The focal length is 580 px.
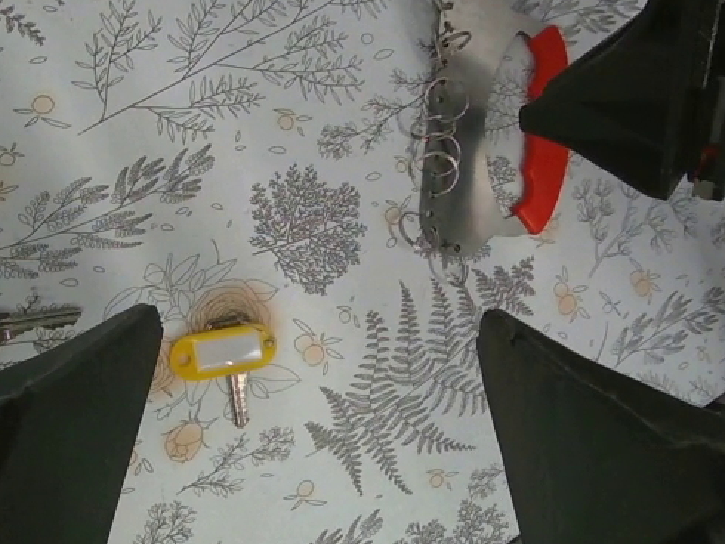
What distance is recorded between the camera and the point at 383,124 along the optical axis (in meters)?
0.293

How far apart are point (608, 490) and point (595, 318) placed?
0.928 ft

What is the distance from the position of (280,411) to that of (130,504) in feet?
0.257

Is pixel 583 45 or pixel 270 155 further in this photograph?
pixel 583 45

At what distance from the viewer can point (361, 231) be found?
29.1cm

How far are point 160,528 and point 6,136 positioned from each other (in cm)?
18.6

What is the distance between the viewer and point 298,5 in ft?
0.896

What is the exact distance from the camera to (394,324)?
0.987 feet

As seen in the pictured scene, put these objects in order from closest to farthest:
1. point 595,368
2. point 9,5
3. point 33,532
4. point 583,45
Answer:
1. point 33,532
2. point 595,368
3. point 9,5
4. point 583,45

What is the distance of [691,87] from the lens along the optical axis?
0.199m

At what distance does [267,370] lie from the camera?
276 mm

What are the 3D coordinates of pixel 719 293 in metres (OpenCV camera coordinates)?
(0.233, 0.014, 0.389)

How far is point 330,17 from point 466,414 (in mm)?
220

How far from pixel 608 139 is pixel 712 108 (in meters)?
0.046

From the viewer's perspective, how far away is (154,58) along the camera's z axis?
0.818ft

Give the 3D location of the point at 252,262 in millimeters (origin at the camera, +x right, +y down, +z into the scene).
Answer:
(-53, -5, 271)

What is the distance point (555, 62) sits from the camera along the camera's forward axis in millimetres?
327

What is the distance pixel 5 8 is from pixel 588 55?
0.246 meters

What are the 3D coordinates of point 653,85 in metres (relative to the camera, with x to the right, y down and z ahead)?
(0.109, -0.070, 0.219)

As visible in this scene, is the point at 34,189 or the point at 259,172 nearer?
the point at 34,189

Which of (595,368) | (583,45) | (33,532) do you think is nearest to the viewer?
(33,532)

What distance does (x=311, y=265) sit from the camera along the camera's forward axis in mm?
282

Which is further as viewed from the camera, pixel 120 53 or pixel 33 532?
pixel 120 53
